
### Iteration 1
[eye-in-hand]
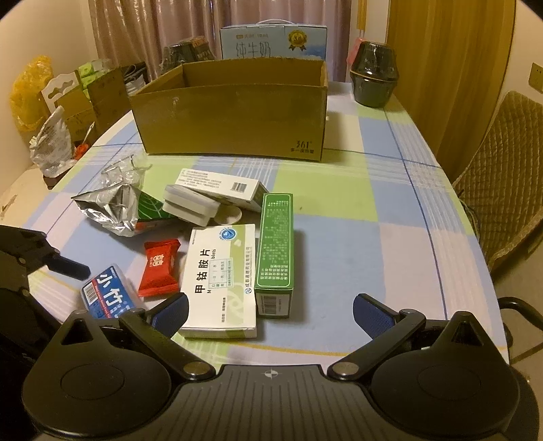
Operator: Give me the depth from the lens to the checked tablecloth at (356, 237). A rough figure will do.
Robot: approximately 12 inches
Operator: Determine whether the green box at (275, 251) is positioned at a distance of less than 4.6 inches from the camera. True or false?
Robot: false
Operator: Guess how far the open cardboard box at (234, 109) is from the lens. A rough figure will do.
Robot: approximately 14 inches

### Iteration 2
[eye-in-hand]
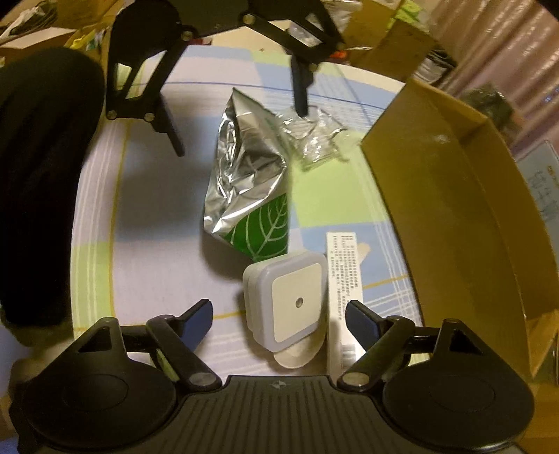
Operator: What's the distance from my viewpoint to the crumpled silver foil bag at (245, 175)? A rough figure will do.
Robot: approximately 7 inches
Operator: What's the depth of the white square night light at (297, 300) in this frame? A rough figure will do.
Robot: approximately 6 inches

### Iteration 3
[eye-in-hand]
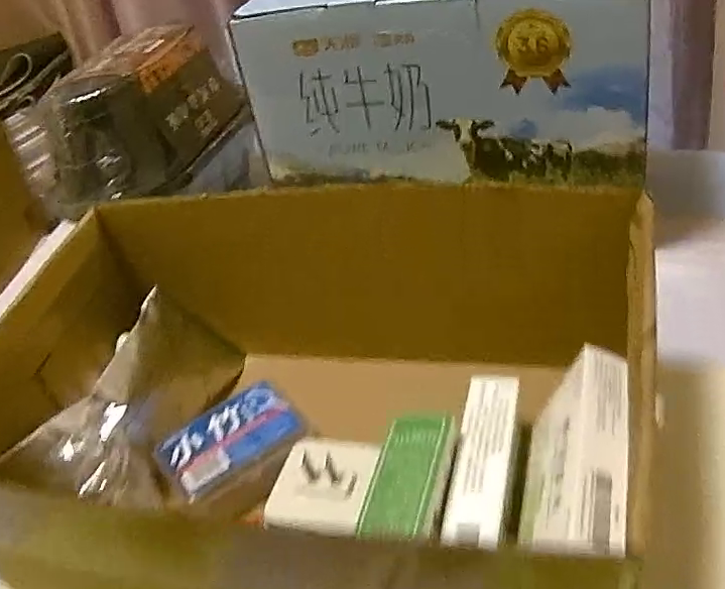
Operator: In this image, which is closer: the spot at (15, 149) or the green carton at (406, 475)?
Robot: the green carton at (406, 475)
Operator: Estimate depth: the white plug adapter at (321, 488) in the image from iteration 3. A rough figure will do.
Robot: approximately 15 inches
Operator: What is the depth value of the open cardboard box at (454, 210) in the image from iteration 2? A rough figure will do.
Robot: approximately 8 inches
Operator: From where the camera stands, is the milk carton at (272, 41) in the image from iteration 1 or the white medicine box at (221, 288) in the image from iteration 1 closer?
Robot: the white medicine box
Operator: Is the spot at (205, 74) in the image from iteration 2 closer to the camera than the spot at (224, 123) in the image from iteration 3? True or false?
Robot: true
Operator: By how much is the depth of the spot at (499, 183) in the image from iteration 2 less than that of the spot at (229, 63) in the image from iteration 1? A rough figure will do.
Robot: 6 inches
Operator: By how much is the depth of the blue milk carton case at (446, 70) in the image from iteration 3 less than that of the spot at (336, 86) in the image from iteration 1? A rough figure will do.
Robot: 8 inches
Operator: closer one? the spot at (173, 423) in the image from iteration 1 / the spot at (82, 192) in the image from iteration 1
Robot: the spot at (173, 423) in the image from iteration 1
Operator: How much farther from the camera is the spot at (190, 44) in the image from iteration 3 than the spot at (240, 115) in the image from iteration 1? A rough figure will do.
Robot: 9 inches
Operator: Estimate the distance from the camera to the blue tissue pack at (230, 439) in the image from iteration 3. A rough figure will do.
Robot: approximately 16 inches
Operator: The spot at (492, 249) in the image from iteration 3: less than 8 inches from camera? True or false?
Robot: false
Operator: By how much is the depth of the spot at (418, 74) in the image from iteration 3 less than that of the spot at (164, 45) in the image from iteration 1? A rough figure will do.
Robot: 30 inches
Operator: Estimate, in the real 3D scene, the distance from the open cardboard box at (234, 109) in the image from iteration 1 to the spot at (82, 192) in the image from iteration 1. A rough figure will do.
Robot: approximately 13 inches
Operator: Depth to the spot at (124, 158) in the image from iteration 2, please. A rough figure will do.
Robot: approximately 8 inches
